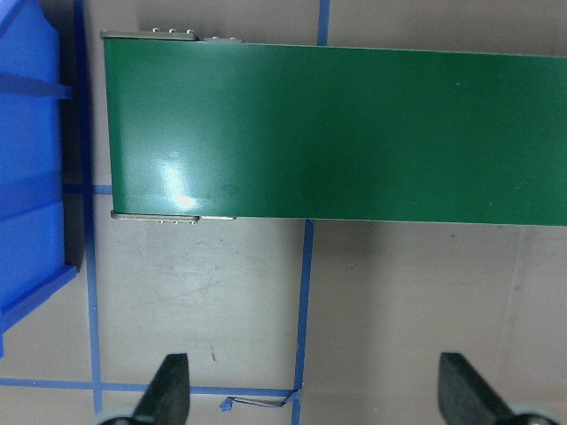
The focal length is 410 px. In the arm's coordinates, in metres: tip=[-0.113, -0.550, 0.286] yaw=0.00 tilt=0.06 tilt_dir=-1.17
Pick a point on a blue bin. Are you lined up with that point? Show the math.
Blue bin: at (34, 270)
Where the gripper would land: (292, 220)
Error right in the image: about -0.248 m
Error up in the image: about -0.029 m
Image right, in the arm's axes = (cos(yaw), sin(yaw)) = (cos(0.00), sin(0.00)) = (1.000, 0.000)
Image up, in the arm's axes = (-sin(yaw), cos(yaw)) = (0.000, 1.000)
Move = error right * image right + error up * image up = -0.248 * (1.000, 0.000) + (-0.029) * (0.000, 1.000) = (-0.248, -0.029) m
Goal = tip + move = (-0.113, -0.550) + (-0.248, -0.029) = (-0.361, -0.579) m
Distance to move = sqrt((-0.248)^2 + (-0.029)^2) = 0.250 m
Lined up (within 0.02 m)? 0.250 >= 0.02, so no
